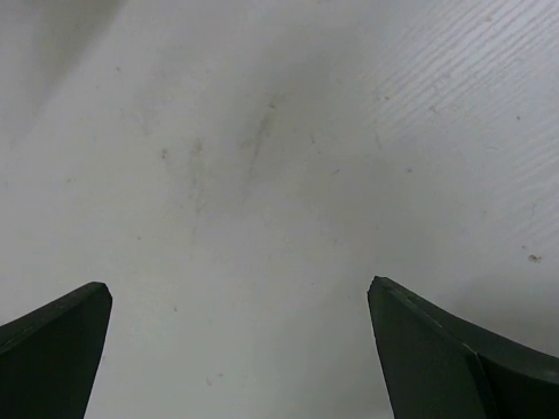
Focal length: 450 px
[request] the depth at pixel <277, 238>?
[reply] Roughly 0.291 metres
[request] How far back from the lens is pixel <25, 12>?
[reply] Roughly 0.387 metres
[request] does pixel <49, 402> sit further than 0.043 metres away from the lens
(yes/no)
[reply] Yes
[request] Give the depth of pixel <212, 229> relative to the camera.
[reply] Roughly 0.316 metres
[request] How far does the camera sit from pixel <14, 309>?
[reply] Roughly 0.456 metres
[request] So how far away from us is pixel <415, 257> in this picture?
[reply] Roughly 0.251 metres
